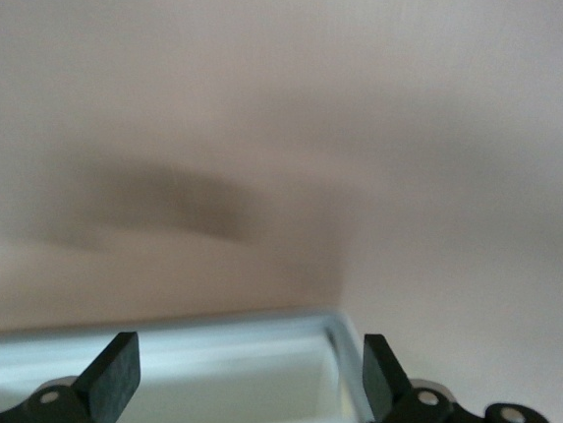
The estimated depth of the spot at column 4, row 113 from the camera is nineteen centimetres.
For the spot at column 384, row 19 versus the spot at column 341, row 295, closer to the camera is the spot at column 384, row 19.
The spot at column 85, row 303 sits twenty-five centimetres from the camera.
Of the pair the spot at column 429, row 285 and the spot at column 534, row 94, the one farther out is the spot at column 429, row 285.
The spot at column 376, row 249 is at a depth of twenty-seven centimetres.
